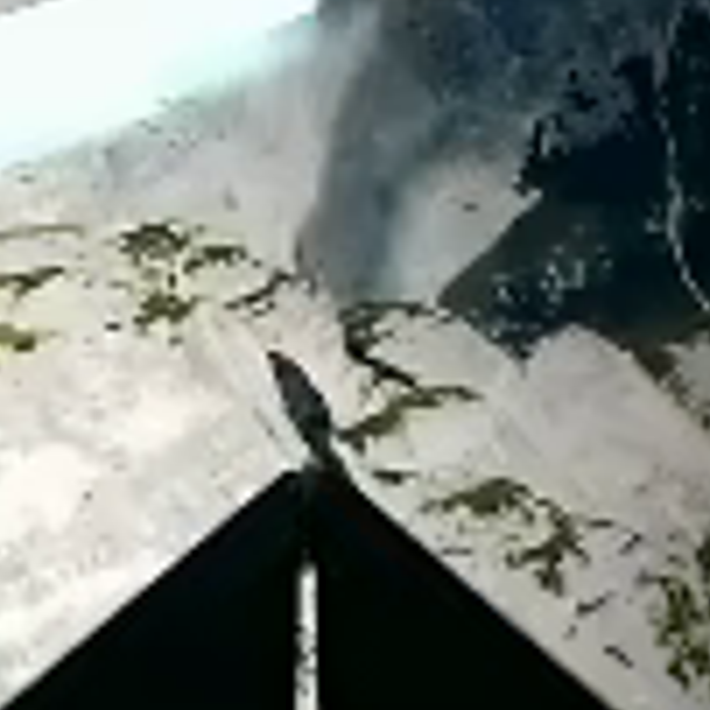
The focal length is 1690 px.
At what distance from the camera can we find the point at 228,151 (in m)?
0.48

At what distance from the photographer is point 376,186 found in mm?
496

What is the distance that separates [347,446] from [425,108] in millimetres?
111

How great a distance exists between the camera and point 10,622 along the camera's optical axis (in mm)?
418

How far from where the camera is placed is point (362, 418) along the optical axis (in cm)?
47.2

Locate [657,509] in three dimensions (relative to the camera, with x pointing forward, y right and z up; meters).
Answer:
(0.497, 0.087, -0.045)

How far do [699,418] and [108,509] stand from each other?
0.18 meters

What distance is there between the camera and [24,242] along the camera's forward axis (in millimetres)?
450

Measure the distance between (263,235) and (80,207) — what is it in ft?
0.17

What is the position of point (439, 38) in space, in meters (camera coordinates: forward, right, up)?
(0.518, 0.026, 0.097)

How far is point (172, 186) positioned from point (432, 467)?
0.11 m

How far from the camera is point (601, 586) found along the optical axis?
0.48 metres

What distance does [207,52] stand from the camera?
48.7 centimetres

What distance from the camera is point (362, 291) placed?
485 millimetres

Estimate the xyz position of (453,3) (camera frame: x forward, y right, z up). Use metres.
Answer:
(0.524, 0.031, 0.109)

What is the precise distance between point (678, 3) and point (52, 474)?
0.27 metres

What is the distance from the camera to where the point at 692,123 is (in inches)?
21.51

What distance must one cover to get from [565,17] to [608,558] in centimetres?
17.3
